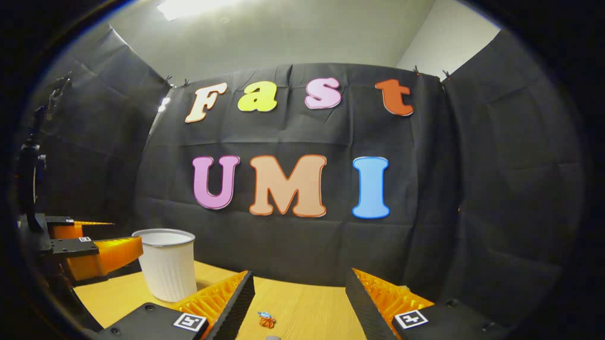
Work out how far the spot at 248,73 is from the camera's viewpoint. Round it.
115 centimetres.

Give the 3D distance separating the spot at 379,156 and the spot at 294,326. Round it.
83 centimetres.

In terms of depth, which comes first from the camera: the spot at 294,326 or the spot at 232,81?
The spot at 294,326.

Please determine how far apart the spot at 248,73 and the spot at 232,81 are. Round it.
12 centimetres.

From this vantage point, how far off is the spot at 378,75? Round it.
100 centimetres.

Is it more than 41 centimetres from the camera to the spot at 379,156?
Yes.

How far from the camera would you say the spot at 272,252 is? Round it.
79 centimetres.

